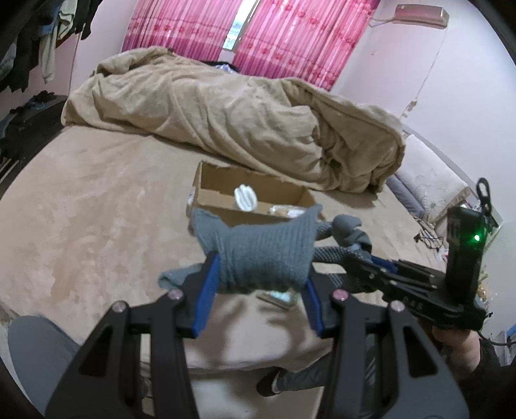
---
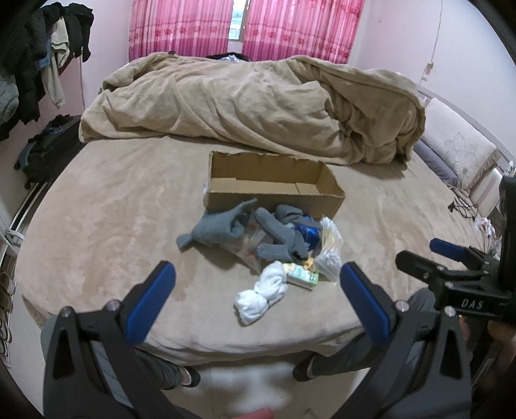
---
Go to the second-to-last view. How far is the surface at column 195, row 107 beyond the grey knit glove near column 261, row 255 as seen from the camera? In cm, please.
approx. 36.0 cm
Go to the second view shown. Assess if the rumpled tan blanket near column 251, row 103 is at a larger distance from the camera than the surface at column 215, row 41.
no
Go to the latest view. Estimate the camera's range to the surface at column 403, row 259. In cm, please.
approx. 13.3 cm
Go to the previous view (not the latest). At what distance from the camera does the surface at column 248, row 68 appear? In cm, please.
approx. 219.3 cm
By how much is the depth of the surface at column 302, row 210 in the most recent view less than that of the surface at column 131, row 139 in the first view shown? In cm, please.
8.2 cm
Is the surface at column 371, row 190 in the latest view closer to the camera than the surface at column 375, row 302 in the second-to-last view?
no
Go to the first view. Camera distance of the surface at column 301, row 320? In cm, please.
approx. 28.5 cm
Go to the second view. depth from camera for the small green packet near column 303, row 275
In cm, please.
approx. 27.7 cm
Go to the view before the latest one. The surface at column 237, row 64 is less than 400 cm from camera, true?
yes
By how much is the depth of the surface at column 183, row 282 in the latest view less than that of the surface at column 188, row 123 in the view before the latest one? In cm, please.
20.5 cm
